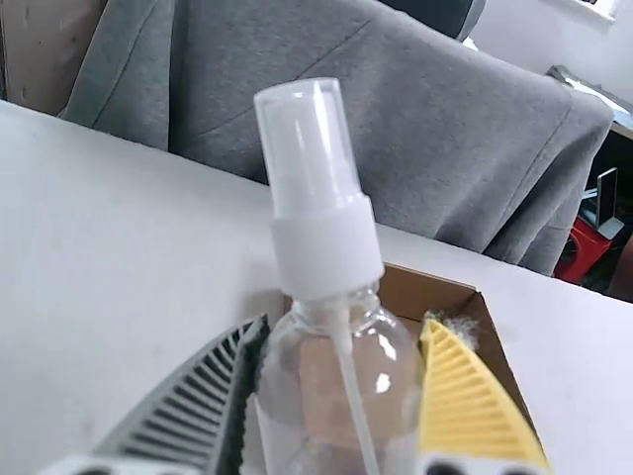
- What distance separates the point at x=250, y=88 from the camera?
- Roughly 46.9 centimeters
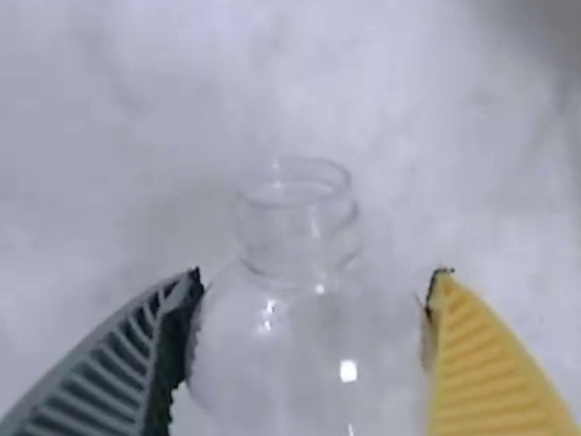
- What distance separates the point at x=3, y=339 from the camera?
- Roughly 14.4 centimeters
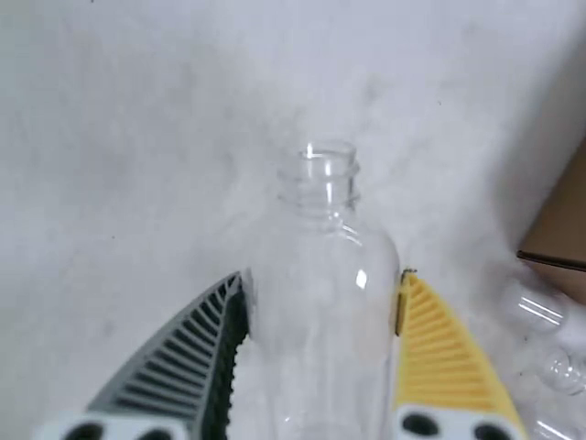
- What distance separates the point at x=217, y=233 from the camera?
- Roughly 17.1 centimeters
